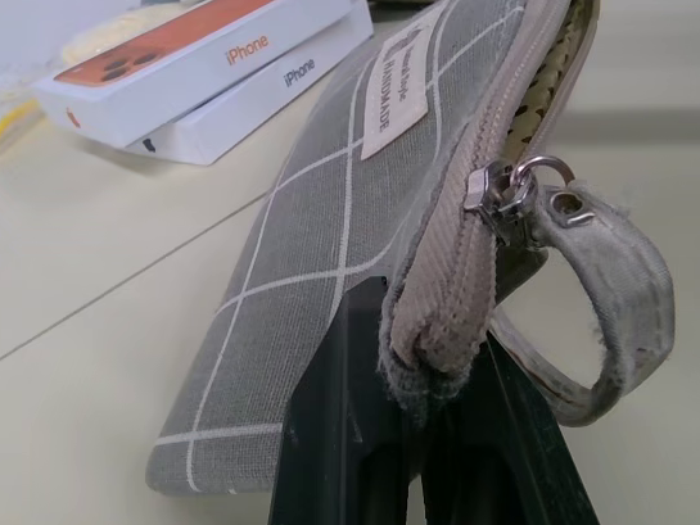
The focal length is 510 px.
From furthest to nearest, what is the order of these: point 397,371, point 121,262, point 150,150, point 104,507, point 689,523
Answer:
point 150,150, point 121,262, point 104,507, point 689,523, point 397,371

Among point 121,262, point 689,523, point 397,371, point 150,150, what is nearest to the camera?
point 397,371

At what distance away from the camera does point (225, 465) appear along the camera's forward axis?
0.11 meters

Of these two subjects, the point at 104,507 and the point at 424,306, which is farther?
the point at 104,507

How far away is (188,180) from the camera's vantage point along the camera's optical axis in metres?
0.28

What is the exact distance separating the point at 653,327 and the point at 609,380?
0.42 inches

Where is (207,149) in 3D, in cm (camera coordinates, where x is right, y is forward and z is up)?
(-7.9, 27.9, 6.3)

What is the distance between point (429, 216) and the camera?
71mm

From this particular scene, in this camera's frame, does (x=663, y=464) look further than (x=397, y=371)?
Yes

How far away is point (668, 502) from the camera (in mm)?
101

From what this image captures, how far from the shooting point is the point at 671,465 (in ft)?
0.35

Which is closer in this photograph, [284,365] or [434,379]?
[434,379]

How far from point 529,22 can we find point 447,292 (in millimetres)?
70

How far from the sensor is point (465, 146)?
78 mm

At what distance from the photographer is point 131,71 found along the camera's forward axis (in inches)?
10.20

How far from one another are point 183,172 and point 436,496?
256mm

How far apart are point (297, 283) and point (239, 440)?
39mm

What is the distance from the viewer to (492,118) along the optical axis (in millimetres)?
81

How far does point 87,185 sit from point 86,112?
0.06 meters

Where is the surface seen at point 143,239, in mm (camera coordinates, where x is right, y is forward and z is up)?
(-98, 240, 11)

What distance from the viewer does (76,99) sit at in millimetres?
261

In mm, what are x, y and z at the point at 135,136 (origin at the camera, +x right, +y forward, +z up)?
(-110, 257, 64)

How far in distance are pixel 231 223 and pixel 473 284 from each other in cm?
18.1
